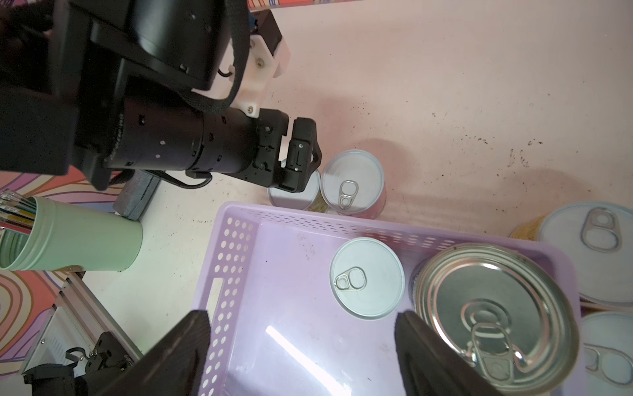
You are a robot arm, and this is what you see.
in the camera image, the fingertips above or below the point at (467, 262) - Below.
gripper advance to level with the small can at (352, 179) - 7.3 inches.
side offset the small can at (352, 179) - 2.2 inches right.
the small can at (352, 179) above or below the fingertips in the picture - Above.
